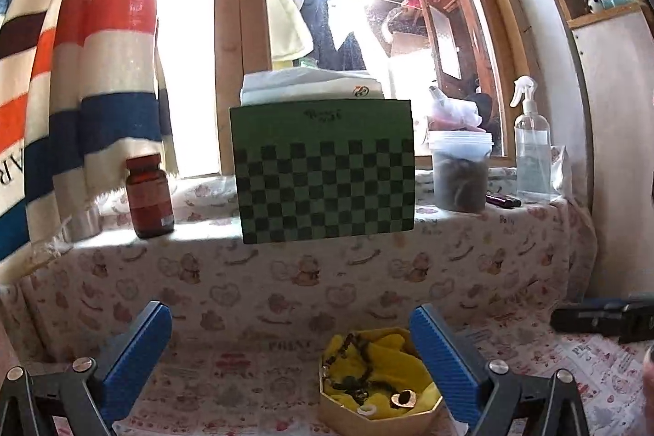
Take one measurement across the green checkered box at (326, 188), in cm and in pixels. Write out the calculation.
Physical size ≈ 12.9 cm
Edges: (319, 101), (330, 237)
Size in pixels = √((330 − 319)² + (237 − 101)²) = 136 px
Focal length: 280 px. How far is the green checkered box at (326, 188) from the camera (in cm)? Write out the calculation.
Depth = focal length × physical size ÷ size in pixels = 280 × 12.9 ÷ 136 = 26.6 cm
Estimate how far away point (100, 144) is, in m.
0.253
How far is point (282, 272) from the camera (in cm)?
30.7
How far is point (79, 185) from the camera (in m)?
0.245
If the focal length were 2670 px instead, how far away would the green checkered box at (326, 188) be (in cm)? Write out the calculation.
Depth = focal length × physical size ÷ size in pixels = 2670 × 12.9 ÷ 136 = 253.3 cm
